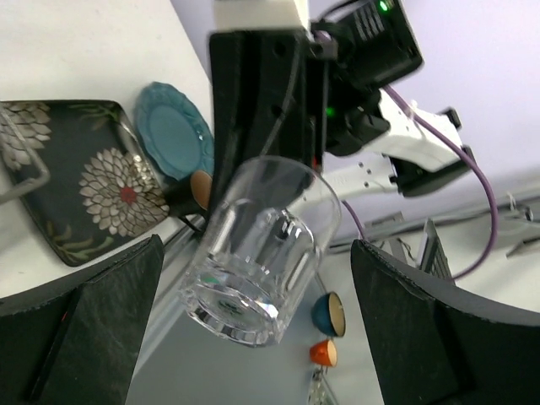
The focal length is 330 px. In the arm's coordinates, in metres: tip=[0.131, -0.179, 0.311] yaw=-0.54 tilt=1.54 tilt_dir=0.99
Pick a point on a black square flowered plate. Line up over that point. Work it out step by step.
Black square flowered plate: at (102, 197)
Spot straight below the gripper: (255, 243)
Offset right in the picture ≈ 0.071 m (as if seen from straight overhead; perspective puts the point's pixel left of the landing spot)
Offset up in the picture ≈ 0.189 m
Picture right, in the arm's axes = (cos(yaw), sin(yaw)) = (cos(-0.54), sin(-0.54)) = (0.858, -0.514)
Picture up, in the arm's axes = (-sin(yaw), cos(yaw)) = (0.514, 0.858)
Move = offset right · picture right + offset up · picture up = 0.071 · (0.858, -0.514) + 0.189 · (0.514, 0.858) = (0.158, 0.126) m
New position = tip + move = (0.131, -0.179) + (0.158, 0.126) = (0.289, -0.053) m
Length of the move = √(0.158² + 0.126²) = 0.202 m
Already lined up (within 0.02 m)? 0.202 ≥ 0.02, so no
